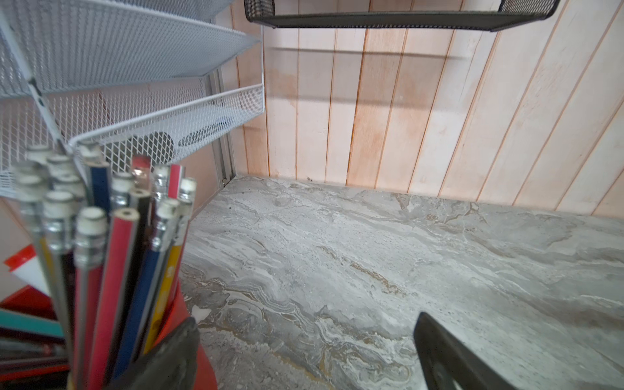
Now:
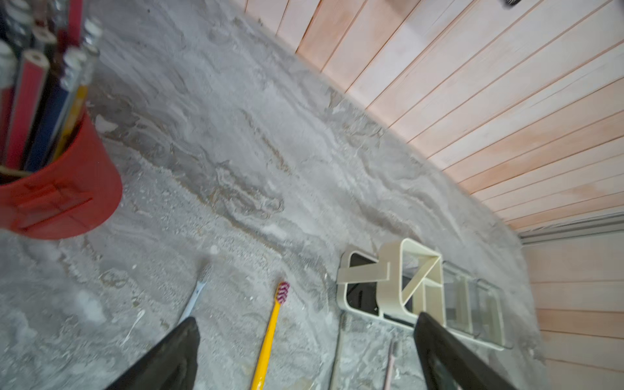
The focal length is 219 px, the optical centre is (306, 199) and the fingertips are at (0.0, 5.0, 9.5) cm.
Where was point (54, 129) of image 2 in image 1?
[144, 313]
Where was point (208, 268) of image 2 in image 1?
out of view
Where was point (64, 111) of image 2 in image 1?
[155, 283]
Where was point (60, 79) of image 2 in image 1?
[152, 240]
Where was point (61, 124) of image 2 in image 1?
[151, 304]
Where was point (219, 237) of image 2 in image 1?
out of view
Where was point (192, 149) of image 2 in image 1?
[284, 307]
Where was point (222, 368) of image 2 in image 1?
out of view
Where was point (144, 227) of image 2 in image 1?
out of view
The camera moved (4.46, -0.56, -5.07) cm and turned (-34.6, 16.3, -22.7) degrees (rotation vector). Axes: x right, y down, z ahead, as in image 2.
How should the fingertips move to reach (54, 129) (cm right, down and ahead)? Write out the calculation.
Match in image 1: (144, 313)
Lens distortion: small, but non-square pixels can throw off triangulation
Depth ≈ 12.3 cm
Right of the camera ≈ -14.2 cm
Down from the camera ≈ -3.7 cm
From the fingertips = (right, down, depth) - fingertips = (-14.2, -3.7, 12.3) - (0.0, 5.0, 9.5) = (-14.2, -8.7, 2.8) cm
Between the fingers? no
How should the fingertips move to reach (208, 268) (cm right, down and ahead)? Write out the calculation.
Match in image 1: out of view, so can't triangulate
Depth ≈ 25.1 cm
Right of the camera ≈ -11.2 cm
Down from the camera ≈ 7.5 cm
From the fingertips = (right, down, depth) - fingertips = (-11.2, 7.5, 25.1) - (0.0, 5.0, 9.5) = (-11.2, 2.5, 15.6) cm
Between the fingers? no
